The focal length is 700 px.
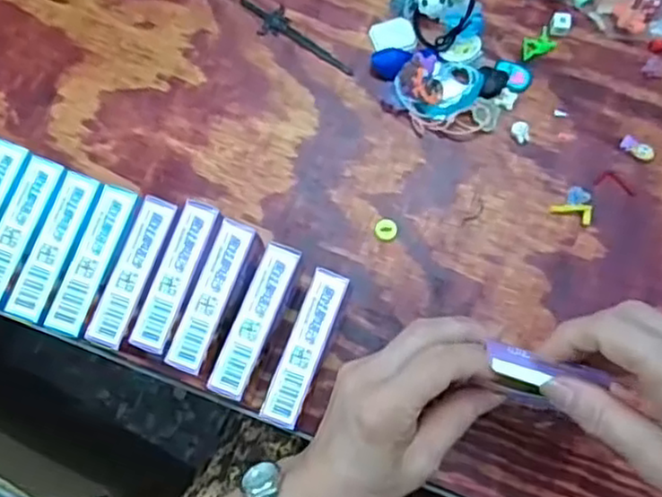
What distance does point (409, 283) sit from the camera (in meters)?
0.480

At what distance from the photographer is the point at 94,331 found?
402 mm

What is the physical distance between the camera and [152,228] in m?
0.419

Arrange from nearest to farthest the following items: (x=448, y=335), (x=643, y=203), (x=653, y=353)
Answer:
1. (x=653, y=353)
2. (x=448, y=335)
3. (x=643, y=203)

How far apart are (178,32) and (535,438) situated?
383 millimetres

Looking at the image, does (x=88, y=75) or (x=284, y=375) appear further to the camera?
(x=88, y=75)

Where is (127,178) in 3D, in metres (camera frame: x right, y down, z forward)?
(-0.145, -0.050, 0.498)

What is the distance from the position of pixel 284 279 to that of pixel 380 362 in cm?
8.2

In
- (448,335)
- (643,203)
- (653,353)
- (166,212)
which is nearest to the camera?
(653,353)

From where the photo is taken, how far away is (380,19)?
53.6cm

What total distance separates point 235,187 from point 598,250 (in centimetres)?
25.8

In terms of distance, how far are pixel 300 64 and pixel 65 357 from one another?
0.742 metres

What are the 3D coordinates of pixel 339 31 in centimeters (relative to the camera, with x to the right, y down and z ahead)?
(0.6, -16.5, 53.2)

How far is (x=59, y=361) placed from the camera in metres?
1.077

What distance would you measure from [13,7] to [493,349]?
1.426ft

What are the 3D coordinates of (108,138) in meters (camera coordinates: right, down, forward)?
(-0.160, -0.079, 0.505)

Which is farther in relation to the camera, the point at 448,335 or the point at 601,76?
the point at 601,76

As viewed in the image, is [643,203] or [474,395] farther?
[643,203]

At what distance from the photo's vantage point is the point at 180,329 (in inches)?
15.88

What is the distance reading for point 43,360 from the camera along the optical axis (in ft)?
3.518

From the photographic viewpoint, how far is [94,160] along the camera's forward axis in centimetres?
50.0

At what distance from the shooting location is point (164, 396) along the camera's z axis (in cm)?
107.4

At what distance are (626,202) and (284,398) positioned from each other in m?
0.285
